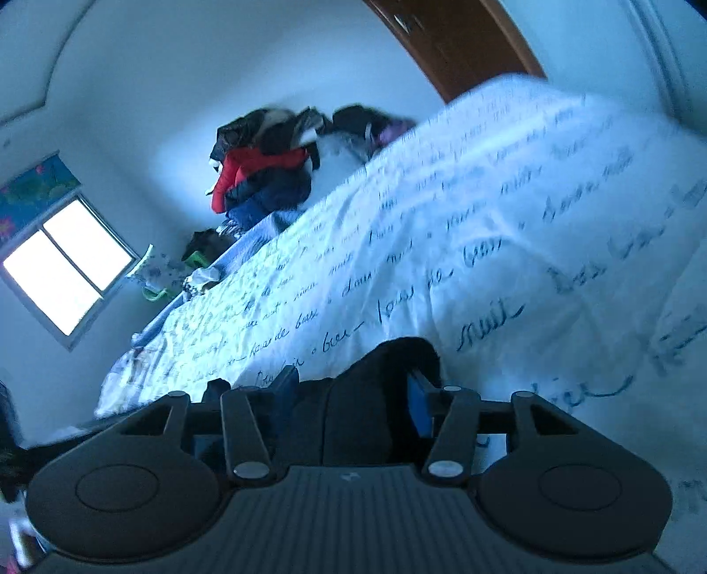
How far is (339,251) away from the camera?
0.410 meters

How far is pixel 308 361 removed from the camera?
282mm

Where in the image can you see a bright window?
(66, 264)

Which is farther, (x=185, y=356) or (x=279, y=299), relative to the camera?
(x=185, y=356)

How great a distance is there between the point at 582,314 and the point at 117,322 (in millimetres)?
2732

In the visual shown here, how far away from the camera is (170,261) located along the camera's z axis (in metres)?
2.407

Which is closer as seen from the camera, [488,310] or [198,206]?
[488,310]

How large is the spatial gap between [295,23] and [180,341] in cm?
219.1

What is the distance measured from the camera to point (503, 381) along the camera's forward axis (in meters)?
0.140

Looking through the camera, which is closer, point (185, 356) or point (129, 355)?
point (185, 356)

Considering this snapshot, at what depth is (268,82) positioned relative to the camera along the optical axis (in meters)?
1.953

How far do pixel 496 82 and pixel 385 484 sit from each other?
0.651 meters

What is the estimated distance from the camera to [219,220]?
2.711 meters

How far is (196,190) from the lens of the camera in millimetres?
2553

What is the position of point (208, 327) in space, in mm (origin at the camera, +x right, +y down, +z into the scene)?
(-285, 60, 621)

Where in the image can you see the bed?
(507, 212)

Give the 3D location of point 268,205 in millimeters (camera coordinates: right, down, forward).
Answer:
(-468, -525, 1798)

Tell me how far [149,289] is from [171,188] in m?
0.967

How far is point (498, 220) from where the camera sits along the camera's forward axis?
0.731ft
